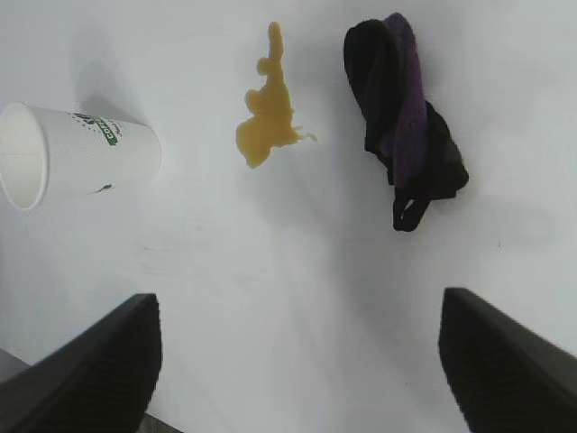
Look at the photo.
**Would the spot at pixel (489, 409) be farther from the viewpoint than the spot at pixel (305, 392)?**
No.

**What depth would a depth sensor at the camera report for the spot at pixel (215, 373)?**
About 16in.

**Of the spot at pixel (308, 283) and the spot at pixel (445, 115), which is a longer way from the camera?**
The spot at pixel (308, 283).

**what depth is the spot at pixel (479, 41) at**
About 10in.

